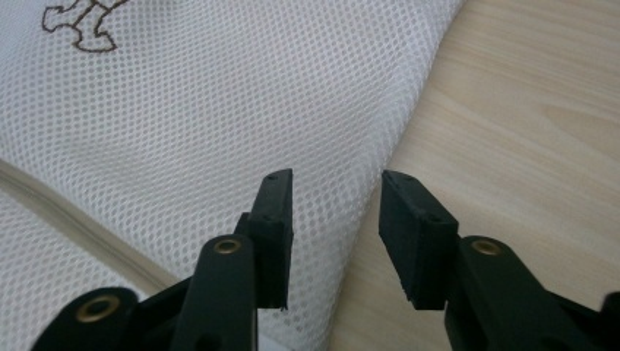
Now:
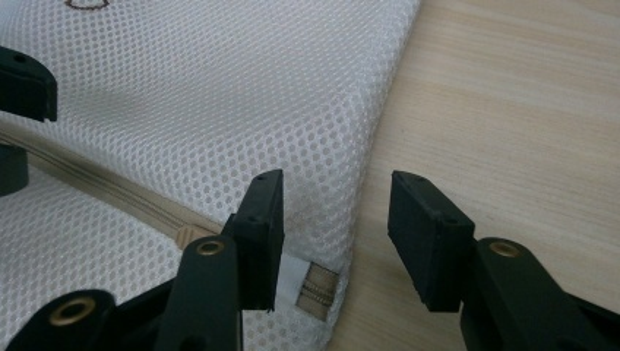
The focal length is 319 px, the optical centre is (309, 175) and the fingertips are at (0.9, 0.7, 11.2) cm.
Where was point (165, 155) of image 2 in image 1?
[167, 223]
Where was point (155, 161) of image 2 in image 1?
[156, 229]
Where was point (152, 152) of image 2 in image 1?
[153, 219]
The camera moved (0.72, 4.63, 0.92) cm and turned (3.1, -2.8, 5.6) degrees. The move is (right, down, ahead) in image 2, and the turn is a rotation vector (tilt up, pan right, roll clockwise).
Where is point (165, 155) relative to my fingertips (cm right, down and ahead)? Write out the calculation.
Same point in image 1: (167, 223)
Lens distortion: small
With the camera's turn undone = (167, 223) rotated by (-3.1, 2.8, -5.6) degrees = (190, 252)
Disparity in y = 252 − 155 = 97 px
Pixels from centre = 252 − 175 = 77 px
Depth = (focal length × move down − pixels from centre × move ahead) ÷ disparity = (319 × 4.63 − 77 × 0.92) ÷ 97 = (1476.97 − 70.84) ÷ 97 = 1406.13 ÷ 97 = 14.5 cm
Right of the camera = (x − centre x) × depth ÷ focal length = (165 − 309) × 14.5 ÷ 319 = -6.5 cm
Down from the camera = (y − centre y) × depth ÷ focal length = (155 − 175) × 14.5 ÷ 319 = -0.9 cm
From the fingertips = (right, down, depth) − fingertips = (-6.5, -0.9, 14.5) − (0.9, 0.7, 11.2) = (-7.4, -1.6, 3.3) cm
If I closed now, would that point be between the fingertips? no
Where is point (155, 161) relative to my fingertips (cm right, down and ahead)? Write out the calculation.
Same point in image 1: (156, 229)
Lens distortion: small
With the camera's turn undone = (156, 229) rotated by (-3.1, 2.8, -5.6) degrees = (180, 259)
Disparity in y = 259 − 161 = 98 px
Pixels from centre = 259 − 175 = 84 px
Depth = (focal length × move down − pixels from centre × move ahead) ÷ disparity = (319 × 4.63 − 84 × 0.92) ÷ 98 = (1476.97 − 77.28) ÷ 98 = 1399.69 ÷ 98 = 14.3 cm
Right of the camera = (x − centre x) × depth ÷ focal length = (155 − 309) × 14.3 ÷ 319 = -6.9 cm
Down from the camera = (y − centre y) × depth ÷ focal length = (161 − 175) × 14.3 ÷ 319 = -0.6 cm
From the fingertips = (right, down, depth) − fingertips = (-6.9, -0.6, 14.3) − (0.9, 0.7, 11.2) = (-7.8, -1.3, 3.1) cm
If I closed now, would that point be between the fingertips? no
